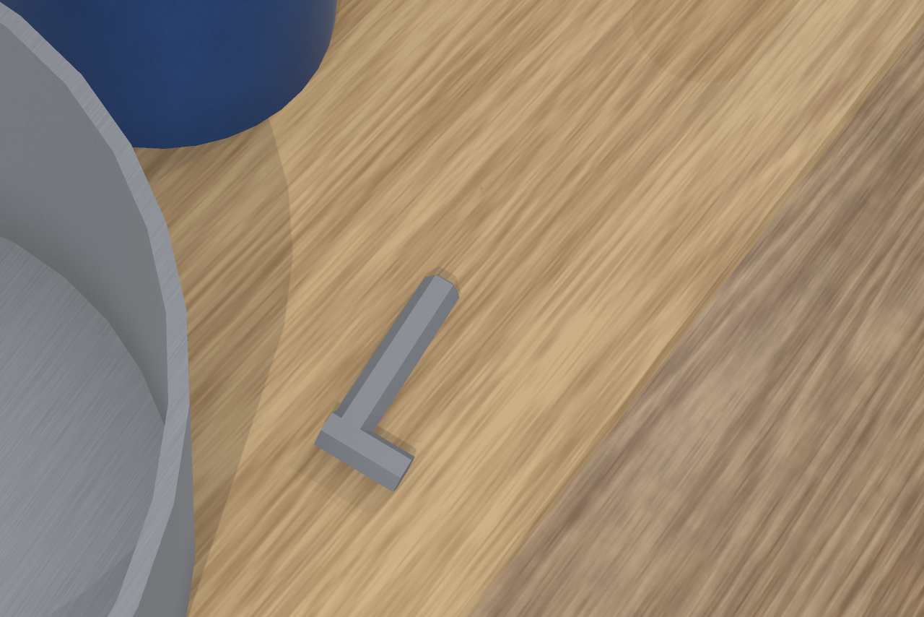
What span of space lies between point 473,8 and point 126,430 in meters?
0.142

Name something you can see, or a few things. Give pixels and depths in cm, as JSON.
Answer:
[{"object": "hex key", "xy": [384, 386], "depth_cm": 29.0}]

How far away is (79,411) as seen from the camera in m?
0.282

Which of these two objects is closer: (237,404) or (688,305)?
(237,404)

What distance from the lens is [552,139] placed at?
33.1 centimetres

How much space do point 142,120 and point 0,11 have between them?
9.0 centimetres

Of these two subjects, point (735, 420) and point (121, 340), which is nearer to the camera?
point (121, 340)

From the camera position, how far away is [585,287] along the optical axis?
31.6 centimetres

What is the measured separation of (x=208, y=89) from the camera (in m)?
0.296

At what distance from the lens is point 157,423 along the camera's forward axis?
11.15 inches

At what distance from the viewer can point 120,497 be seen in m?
0.276

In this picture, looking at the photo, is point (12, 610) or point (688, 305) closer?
point (12, 610)

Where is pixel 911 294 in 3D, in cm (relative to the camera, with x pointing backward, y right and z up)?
(-140.0, 47.4, 1.5)

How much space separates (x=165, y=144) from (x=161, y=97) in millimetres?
20

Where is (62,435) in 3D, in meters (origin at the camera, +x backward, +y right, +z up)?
(-0.279, -0.084, -0.027)

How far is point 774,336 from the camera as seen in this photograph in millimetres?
1356

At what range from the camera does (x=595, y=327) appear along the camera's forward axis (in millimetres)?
312

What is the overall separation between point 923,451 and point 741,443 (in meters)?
0.190
